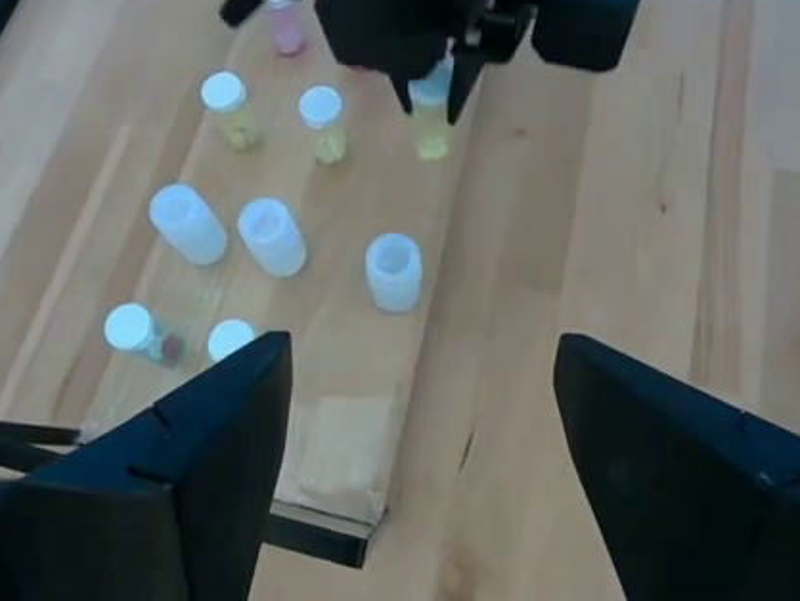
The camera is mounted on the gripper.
<question>What side-to-side motion aligns the claw with the small pale whitish plastic bottle at column 222, row 90? Round it. Spell it out.</question>
<answer>Left: ten centimetres</answer>
<question>Which direction and how far sideways to align the fingertips with the white bottle at column 184, row 221? Round it. Spell it out.</question>
<answer>Left: twelve centimetres</answer>
<question>Robot self-check: advance 13 centimetres in gripper direction; still short of the small pale whitish plastic bottle at column 222, row 90?</question>
<answer>Yes</answer>
<question>What is the projected distance from the fingertips to the white bottle at column 184, row 221 along the approach direction? Round it. Spell it out.</question>
<answer>Twenty-six centimetres</answer>
